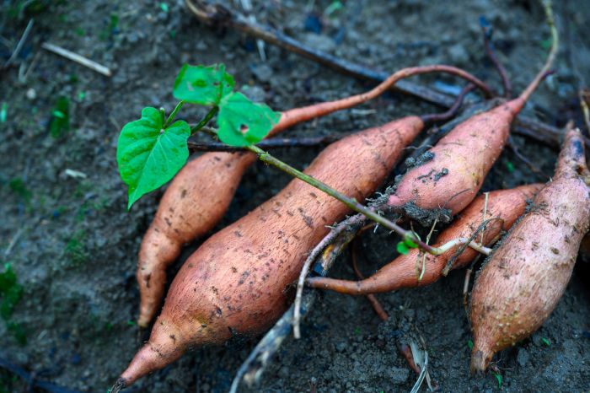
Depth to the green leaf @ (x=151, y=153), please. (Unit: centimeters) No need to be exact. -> Estimated at 40 centimeters.
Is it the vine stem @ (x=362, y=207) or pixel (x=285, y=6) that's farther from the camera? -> Pixel (x=285, y=6) is the farther one.
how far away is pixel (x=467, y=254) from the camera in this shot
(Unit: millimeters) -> Roughly 430 millimeters from the viewpoint.
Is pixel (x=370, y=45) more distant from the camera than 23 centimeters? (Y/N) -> Y
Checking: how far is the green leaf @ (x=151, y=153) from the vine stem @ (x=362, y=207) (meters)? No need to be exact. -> About 0.13 meters.
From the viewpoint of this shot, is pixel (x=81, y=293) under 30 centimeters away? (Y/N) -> N
